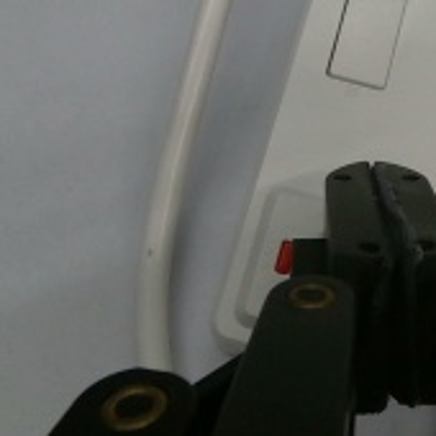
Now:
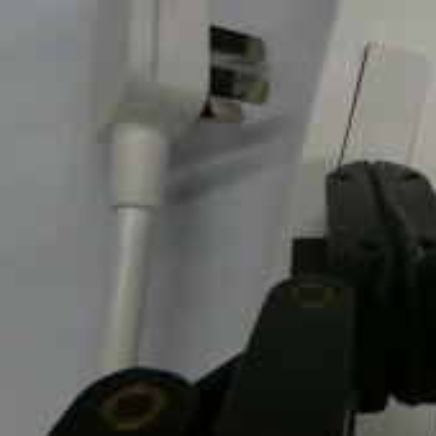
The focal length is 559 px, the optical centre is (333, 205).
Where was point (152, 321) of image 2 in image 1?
out of view
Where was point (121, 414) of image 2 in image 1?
on the gripper
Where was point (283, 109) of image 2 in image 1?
out of view
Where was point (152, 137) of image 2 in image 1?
out of view
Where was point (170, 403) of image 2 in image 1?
on the gripper
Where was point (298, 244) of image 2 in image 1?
on the gripper
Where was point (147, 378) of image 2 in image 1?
on the gripper
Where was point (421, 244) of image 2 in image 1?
on the gripper
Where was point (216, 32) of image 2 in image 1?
out of view
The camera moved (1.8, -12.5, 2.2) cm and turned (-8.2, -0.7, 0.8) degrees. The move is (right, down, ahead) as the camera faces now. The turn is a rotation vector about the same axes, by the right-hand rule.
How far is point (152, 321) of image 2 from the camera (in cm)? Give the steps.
Match in image 1: out of view, so can't triangulate
Depth ≈ 13.0 cm
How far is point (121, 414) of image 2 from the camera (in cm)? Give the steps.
Match in image 1: it moves with the camera, so can't triangulate
Depth ≈ 5.9 cm
